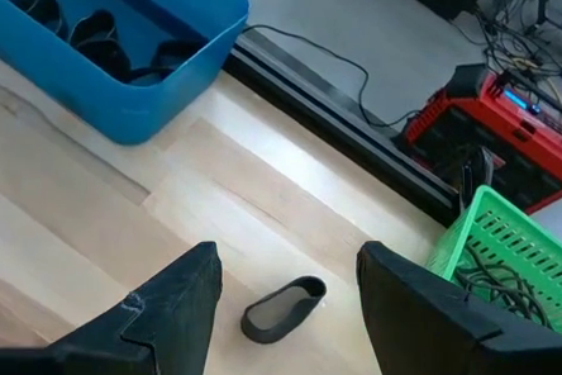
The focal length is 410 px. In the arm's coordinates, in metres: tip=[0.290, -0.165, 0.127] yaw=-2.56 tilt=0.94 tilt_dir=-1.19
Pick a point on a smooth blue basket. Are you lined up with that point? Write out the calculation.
Smooth blue basket: at (170, 3)
Where the gripper would land if it went straight down: (207, 355)
Error right in the picture ≈ -0.051 m
Error up in the picture ≈ 0.250 m
Picture right, in the arm's axes = (cos(yaw), sin(yaw)) = (cos(-2.56), sin(-2.56)) = (-0.836, -0.549)
Picture up, in the arm's axes = (-sin(yaw), cos(yaw)) = (0.549, -0.836)
Move = error right * picture right + error up * picture up = -0.051 * (-0.836, -0.549) + 0.250 * (0.549, -0.836) = (0.180, -0.181) m
Goal = tip + move = (0.290, -0.165) + (0.180, -0.181) = (0.470, -0.346) m
Distance to move = sqrt(0.180^2 + (-0.181)^2) = 0.255 m
Lined up (within 0.02 m)? 0.255 >= 0.02, so no
